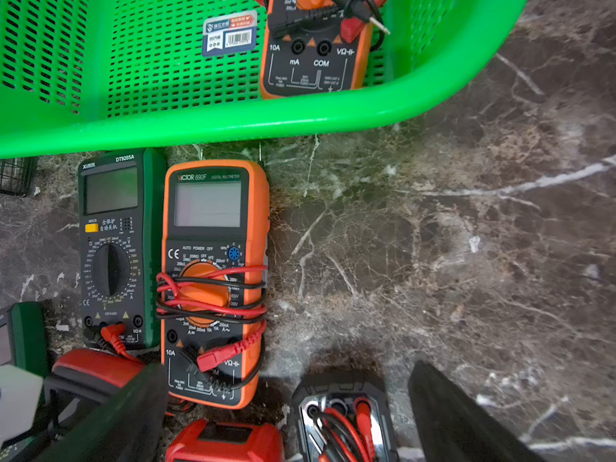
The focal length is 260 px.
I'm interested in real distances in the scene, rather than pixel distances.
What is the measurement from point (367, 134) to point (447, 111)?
59mm

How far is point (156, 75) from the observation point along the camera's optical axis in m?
0.249

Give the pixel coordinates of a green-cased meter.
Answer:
(115, 247)

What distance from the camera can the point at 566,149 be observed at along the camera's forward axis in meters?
0.191

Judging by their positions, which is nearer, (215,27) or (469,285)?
(469,285)

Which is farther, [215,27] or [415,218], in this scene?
[215,27]

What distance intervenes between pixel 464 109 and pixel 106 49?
351 millimetres

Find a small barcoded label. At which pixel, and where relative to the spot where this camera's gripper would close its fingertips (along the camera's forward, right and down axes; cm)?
[230,37], offset (13.9, -6.5, -21.7)

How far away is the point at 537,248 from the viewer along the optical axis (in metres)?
0.190

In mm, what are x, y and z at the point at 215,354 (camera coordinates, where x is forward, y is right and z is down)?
(173, -64, 79)

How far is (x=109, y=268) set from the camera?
0.220 metres

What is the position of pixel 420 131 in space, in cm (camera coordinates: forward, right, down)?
(20.7, 8.5, -7.1)

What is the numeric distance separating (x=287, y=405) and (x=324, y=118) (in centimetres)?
20.7

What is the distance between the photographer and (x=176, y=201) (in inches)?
7.66

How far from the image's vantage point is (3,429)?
0.371 feet

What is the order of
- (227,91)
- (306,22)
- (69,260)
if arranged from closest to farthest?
1. (306,22)
2. (227,91)
3. (69,260)

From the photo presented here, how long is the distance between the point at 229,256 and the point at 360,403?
0.128m

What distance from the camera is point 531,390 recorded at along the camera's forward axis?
18.6cm

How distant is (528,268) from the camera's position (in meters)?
0.191
